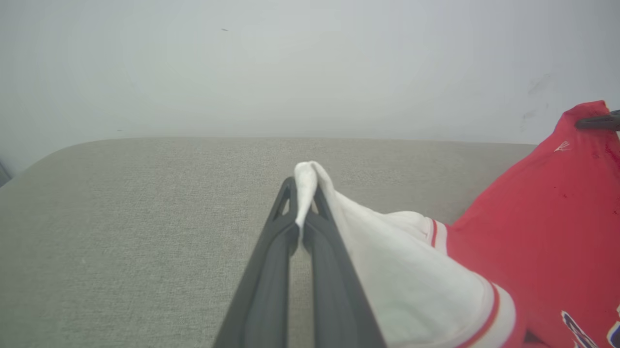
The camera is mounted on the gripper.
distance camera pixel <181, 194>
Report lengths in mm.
283 millimetres
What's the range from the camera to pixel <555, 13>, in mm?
526 millimetres
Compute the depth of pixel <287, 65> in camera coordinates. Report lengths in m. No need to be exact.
0.53 metres
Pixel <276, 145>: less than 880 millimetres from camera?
Yes
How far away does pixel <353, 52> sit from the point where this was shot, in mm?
530 millimetres
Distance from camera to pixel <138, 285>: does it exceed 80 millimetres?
Yes
